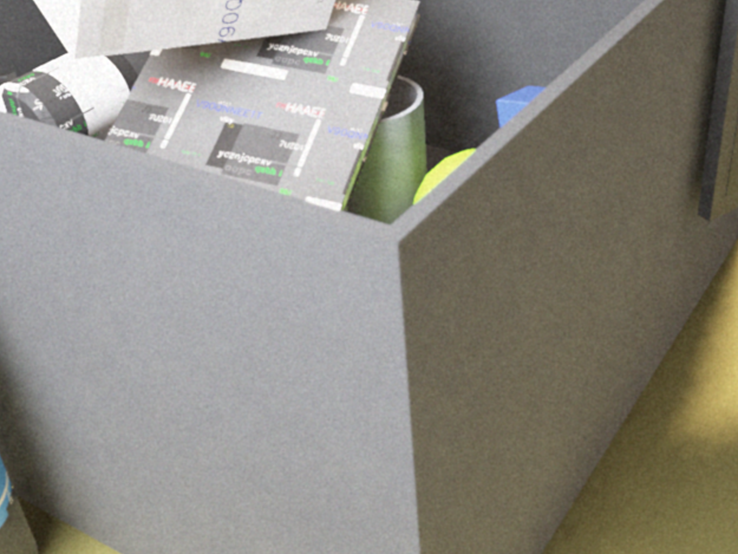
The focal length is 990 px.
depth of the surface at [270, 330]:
29.6 centimetres
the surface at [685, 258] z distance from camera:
51.2 centimetres
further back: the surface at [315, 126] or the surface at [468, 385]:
the surface at [315, 126]
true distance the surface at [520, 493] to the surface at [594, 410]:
7.7 centimetres
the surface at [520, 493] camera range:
38.4 centimetres
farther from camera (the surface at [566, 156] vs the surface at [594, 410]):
the surface at [594, 410]
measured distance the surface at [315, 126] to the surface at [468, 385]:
26.9 centimetres
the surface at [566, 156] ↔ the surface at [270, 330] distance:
11.5 centimetres
